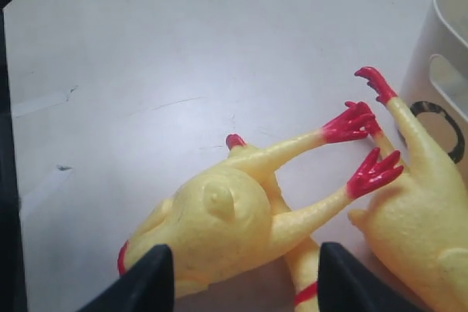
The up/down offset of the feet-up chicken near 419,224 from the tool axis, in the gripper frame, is 5.8 centimetres down.
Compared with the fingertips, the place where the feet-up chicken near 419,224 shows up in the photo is higher.
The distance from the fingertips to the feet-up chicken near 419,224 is 19.3 centimetres.
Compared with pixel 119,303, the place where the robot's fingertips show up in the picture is higher.
